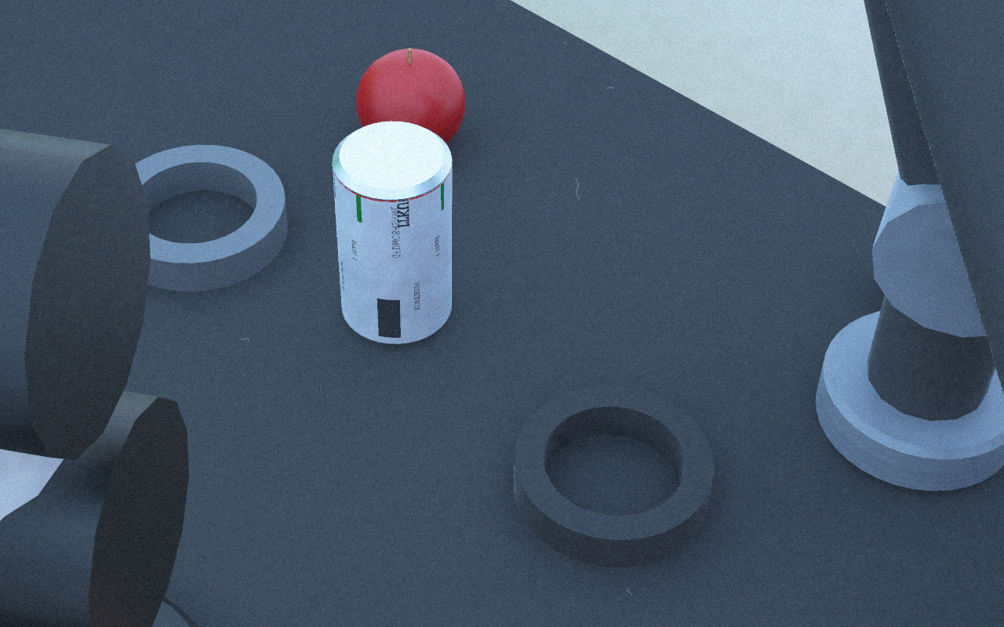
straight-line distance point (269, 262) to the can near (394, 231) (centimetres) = 14.4
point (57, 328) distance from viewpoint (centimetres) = 54.0
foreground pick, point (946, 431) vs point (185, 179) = point (946, 431)
